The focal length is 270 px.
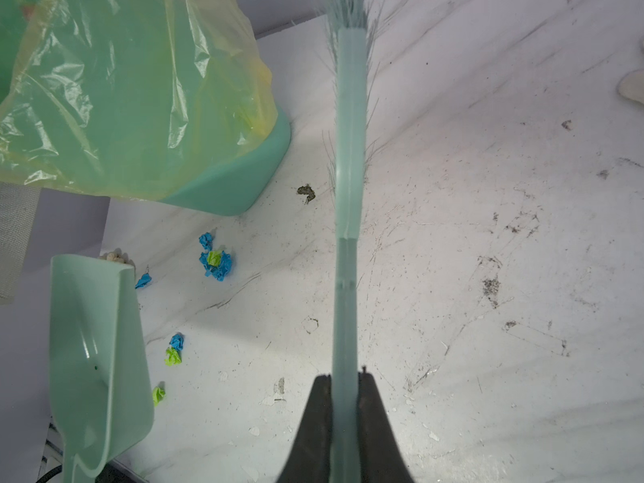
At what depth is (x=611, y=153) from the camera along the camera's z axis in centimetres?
23.1

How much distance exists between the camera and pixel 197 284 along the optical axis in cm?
47.1

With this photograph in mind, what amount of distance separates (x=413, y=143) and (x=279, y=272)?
0.241 meters

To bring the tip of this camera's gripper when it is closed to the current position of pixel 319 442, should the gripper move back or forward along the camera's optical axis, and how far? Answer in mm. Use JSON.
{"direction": "back", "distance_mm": 29}

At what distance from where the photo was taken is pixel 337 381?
3.31 inches

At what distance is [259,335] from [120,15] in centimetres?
34.1

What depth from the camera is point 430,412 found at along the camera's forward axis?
277 mm

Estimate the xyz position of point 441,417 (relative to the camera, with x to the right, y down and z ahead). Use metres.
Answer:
(0.122, 0.166, 0.272)

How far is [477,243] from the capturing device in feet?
0.905

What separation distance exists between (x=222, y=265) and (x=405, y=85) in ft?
1.159

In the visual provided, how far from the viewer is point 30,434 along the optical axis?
1.995ft

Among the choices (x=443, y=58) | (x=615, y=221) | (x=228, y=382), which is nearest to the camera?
(x=615, y=221)

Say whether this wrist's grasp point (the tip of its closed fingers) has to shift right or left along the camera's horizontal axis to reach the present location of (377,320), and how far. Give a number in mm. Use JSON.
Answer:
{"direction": "right", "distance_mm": 59}

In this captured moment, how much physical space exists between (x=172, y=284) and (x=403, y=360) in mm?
409

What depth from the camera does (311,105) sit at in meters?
0.407

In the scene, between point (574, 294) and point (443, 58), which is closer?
point (574, 294)

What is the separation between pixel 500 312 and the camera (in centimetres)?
25.8

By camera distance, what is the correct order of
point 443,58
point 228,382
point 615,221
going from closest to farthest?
point 615,221 < point 443,58 < point 228,382

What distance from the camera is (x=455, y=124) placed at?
0.302m

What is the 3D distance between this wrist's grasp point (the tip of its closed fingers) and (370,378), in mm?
13

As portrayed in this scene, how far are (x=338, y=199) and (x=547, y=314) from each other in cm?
26.1

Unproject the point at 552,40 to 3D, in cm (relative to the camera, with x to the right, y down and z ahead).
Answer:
(24.5, -20.0, 26.5)

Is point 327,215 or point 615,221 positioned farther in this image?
point 327,215

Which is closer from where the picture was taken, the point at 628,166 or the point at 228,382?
the point at 628,166

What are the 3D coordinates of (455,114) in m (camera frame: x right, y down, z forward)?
(0.157, -0.139, 0.304)

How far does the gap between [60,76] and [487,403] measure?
1.395ft

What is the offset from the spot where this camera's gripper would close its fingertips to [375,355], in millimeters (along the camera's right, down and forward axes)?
(57, 74, 216)
